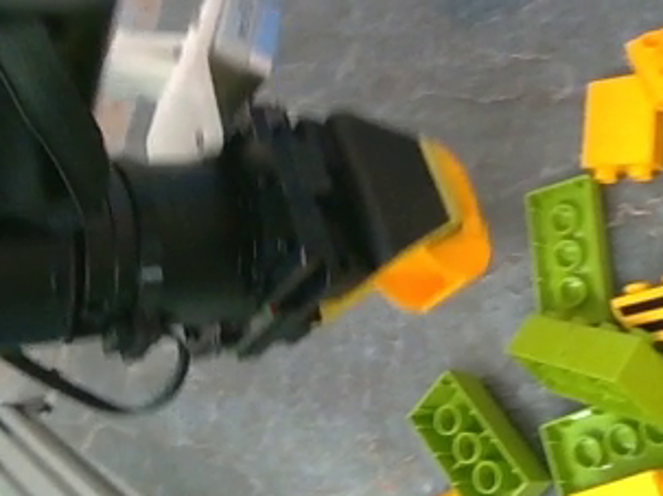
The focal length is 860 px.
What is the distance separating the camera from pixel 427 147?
0.307 metres

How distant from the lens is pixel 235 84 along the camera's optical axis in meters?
0.311

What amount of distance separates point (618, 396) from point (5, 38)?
235mm

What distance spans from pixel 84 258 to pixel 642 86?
226mm

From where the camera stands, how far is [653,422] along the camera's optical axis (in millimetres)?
302

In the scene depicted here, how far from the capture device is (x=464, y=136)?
0.426 meters

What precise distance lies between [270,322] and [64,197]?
0.295 feet

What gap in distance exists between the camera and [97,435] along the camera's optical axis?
24.88 inches

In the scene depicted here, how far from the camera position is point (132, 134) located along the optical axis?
0.716m

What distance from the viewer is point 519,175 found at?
397 millimetres

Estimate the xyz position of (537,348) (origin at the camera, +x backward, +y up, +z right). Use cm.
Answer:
(-33.0, -3.9, 8.0)

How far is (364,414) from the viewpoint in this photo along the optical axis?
442 millimetres

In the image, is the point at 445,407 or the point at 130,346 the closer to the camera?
the point at 130,346

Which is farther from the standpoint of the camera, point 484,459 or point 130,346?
point 484,459

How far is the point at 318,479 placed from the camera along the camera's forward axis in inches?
18.02

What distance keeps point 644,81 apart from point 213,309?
0.194 m

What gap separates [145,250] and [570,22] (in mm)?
238

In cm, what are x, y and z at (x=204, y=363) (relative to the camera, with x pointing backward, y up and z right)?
(-55.1, -7.3, -8.0)

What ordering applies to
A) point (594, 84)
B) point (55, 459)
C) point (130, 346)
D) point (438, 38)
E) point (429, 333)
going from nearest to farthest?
1. point (130, 346)
2. point (594, 84)
3. point (429, 333)
4. point (438, 38)
5. point (55, 459)

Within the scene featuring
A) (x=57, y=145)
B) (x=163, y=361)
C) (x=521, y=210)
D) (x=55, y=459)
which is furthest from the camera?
(x=55, y=459)

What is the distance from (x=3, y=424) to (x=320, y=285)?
0.569 m

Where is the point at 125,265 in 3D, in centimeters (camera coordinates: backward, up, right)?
(-25.4, -0.5, -5.9)

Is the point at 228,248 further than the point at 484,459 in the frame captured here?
No
